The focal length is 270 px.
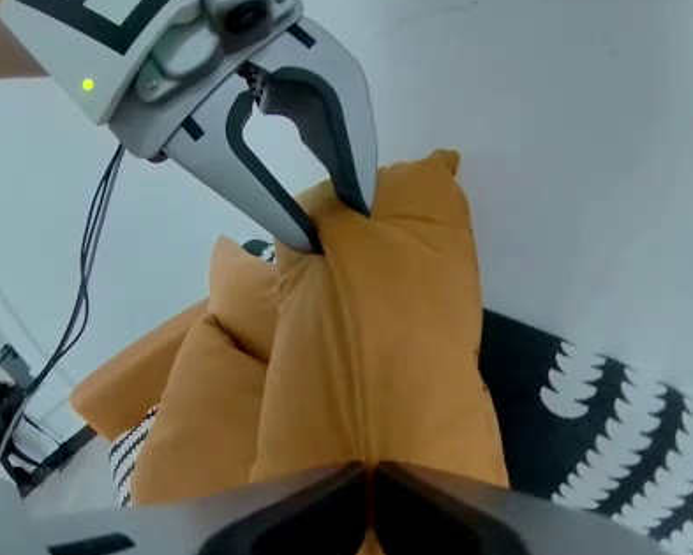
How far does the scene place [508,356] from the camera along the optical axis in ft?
0.72

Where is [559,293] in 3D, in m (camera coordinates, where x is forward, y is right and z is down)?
(0.208, 0.198, 0.006)

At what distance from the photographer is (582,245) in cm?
18.5

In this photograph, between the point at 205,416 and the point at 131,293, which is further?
the point at 131,293

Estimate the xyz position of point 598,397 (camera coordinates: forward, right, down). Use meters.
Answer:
(0.154, 0.213, 0.091)

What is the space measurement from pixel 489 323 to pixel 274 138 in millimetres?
457

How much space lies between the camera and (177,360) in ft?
1.15

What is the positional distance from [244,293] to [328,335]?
29.7 cm

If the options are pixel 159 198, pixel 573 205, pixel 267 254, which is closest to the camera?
pixel 573 205

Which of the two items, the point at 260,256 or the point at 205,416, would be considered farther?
the point at 260,256

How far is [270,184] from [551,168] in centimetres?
21.9

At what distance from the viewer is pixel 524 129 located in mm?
194

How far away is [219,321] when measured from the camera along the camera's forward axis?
40.7cm

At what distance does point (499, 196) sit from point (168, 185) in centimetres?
116.1

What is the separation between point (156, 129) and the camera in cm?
10.7

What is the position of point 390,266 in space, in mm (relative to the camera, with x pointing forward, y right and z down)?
(146, 24, -6)

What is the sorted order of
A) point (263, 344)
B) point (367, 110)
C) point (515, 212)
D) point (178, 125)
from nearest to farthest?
point (178, 125)
point (367, 110)
point (515, 212)
point (263, 344)

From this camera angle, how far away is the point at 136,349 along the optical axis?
600 millimetres

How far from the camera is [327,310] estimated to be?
140mm

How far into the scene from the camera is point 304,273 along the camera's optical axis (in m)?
0.16

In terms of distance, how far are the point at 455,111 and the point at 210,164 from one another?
225mm

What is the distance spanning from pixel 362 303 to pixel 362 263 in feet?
0.08

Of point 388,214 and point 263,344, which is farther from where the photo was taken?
point 263,344
